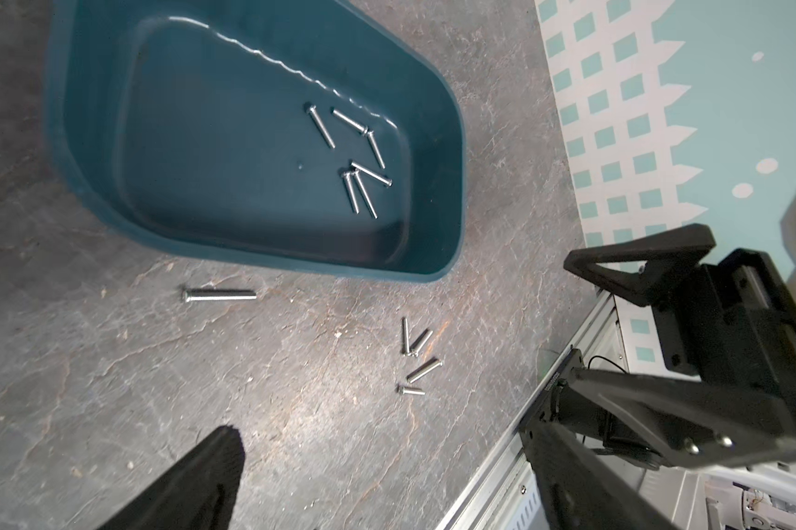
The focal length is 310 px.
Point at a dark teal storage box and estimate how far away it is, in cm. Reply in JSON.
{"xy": [192, 153], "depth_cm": 19.4}
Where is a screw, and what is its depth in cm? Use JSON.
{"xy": [312, 109], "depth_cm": 24.1}
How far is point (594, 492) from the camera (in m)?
0.069
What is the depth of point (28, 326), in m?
0.151
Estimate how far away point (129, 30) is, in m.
0.176
